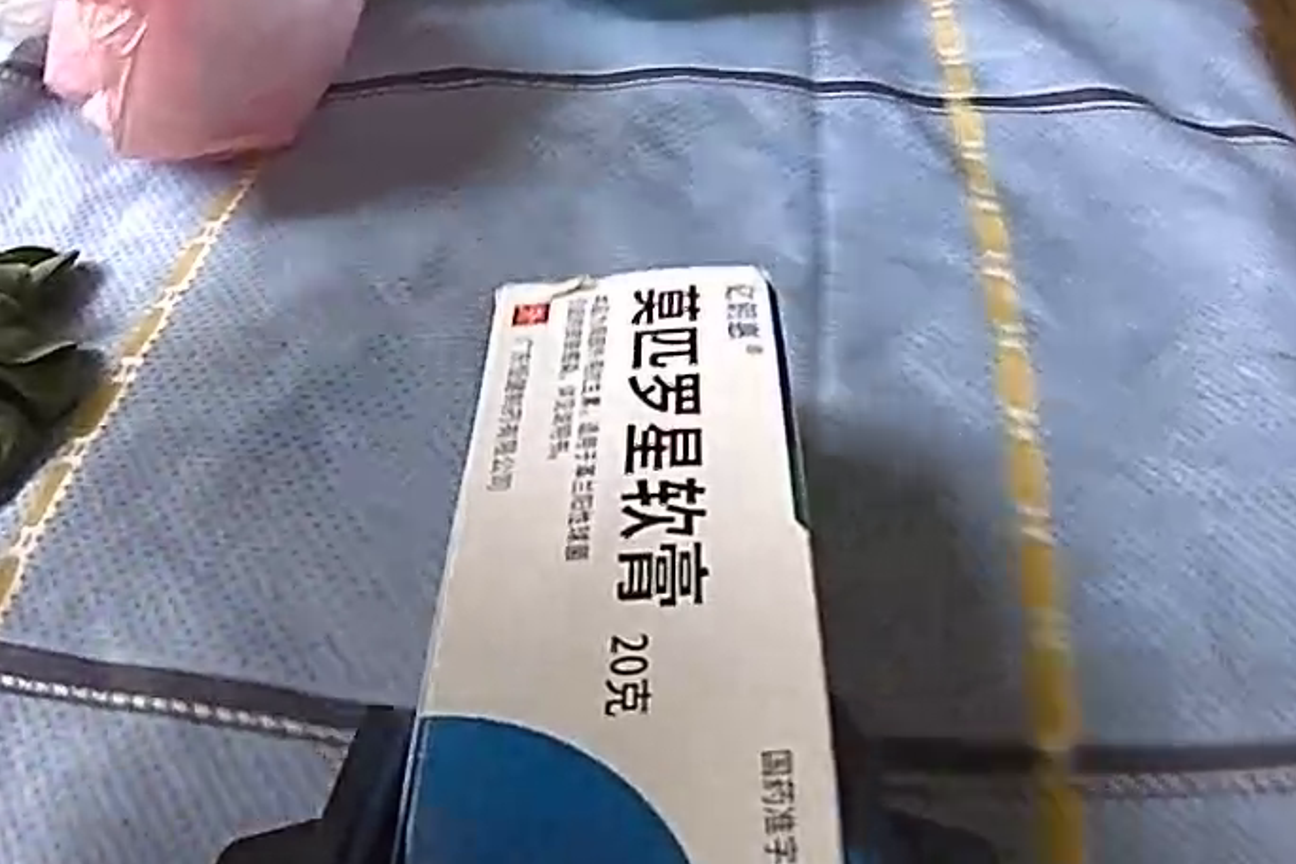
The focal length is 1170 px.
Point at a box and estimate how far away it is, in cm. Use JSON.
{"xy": [612, 730], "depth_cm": 10.4}
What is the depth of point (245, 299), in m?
0.213
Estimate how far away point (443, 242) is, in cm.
22.3
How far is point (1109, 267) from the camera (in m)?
0.217
